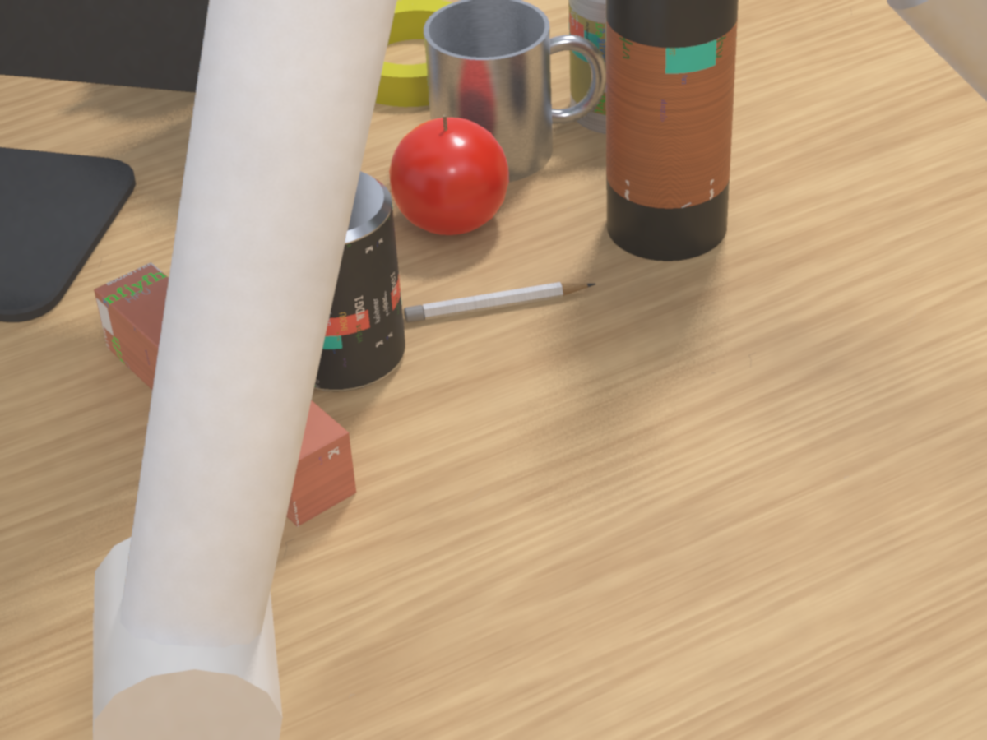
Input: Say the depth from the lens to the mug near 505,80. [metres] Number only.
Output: 1.144
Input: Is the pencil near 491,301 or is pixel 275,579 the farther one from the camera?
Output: pencil near 491,301
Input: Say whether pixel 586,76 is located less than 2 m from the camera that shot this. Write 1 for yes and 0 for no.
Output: 1
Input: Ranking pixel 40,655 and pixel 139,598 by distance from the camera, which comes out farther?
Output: pixel 40,655
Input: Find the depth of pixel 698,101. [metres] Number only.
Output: 1.049
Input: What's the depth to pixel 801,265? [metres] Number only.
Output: 1.112
